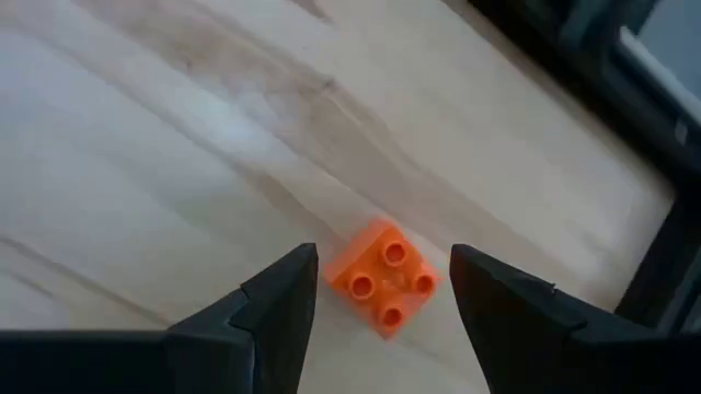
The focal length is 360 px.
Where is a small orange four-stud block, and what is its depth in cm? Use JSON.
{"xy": [382, 278], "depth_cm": 12.8}
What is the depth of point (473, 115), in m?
0.153
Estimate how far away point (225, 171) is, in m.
0.131
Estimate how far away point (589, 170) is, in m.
0.168
